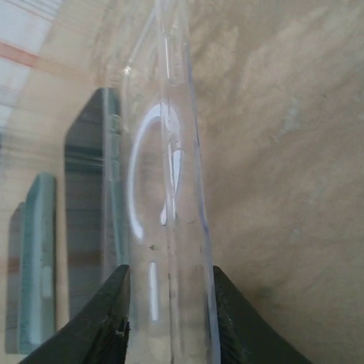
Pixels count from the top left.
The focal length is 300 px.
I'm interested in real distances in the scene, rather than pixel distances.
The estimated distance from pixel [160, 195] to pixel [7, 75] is 45 cm.
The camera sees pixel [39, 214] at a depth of 27 cm.
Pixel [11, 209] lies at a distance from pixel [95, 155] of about 31 cm.
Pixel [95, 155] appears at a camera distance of 17 cm.
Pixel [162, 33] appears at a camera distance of 15 cm.
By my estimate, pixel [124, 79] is 18 cm from the camera.
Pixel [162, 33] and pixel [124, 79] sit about 4 cm from each other.
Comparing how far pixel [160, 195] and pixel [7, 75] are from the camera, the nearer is pixel [160, 195].
